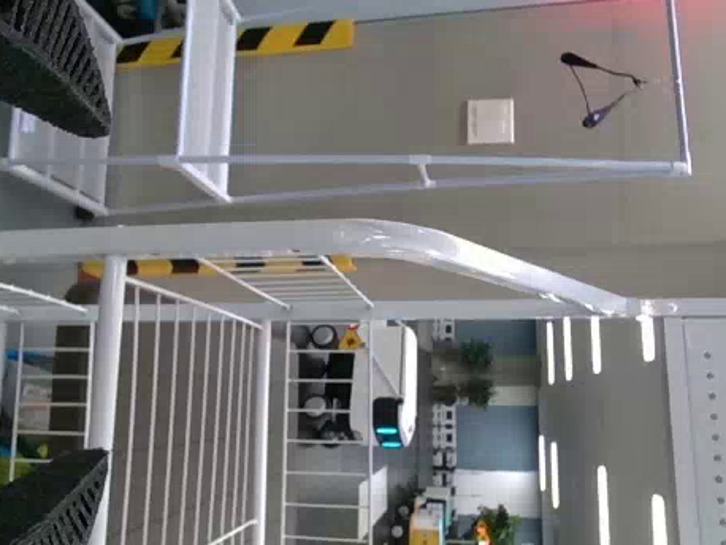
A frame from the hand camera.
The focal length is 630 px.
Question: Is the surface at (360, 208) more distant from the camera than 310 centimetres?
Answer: no

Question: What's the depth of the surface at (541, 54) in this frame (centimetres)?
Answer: Close to 165.7 centimetres.

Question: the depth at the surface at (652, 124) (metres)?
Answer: I'd estimate 1.558 metres.

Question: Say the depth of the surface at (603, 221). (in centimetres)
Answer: 152.3 centimetres or so.

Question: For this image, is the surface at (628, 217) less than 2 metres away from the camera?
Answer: yes

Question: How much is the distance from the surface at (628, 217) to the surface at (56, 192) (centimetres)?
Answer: Somewhere around 142.5 centimetres.

